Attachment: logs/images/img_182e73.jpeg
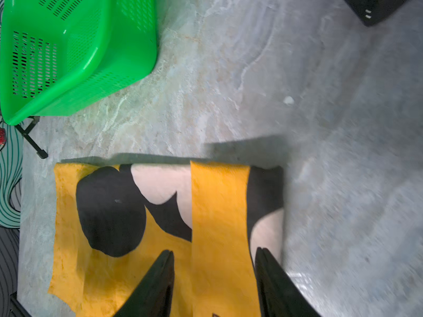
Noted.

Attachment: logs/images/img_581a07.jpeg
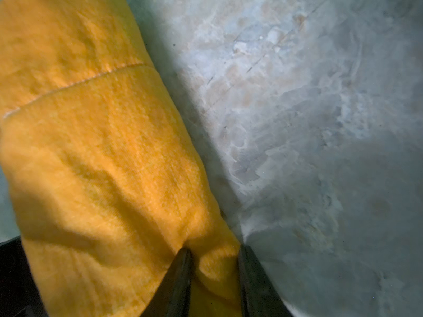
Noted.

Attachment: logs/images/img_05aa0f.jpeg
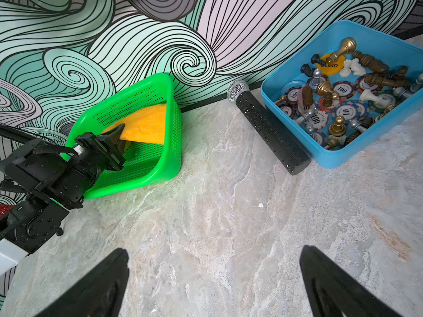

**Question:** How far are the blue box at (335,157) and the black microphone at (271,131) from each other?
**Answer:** about 3.9 in

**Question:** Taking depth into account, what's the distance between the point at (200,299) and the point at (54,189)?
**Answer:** about 12.0 in

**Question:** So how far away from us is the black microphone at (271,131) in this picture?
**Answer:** about 12.4 in

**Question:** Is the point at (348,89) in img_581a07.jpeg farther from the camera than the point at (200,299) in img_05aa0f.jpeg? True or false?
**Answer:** false

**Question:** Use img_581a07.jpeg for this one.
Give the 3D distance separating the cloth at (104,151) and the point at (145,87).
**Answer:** about 1.4 in

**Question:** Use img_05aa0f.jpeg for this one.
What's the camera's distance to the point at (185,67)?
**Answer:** about 16.4 in

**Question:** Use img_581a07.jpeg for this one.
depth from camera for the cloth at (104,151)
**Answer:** about 3.3 in

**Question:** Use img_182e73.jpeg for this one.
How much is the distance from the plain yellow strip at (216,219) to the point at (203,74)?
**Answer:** about 6.2 in

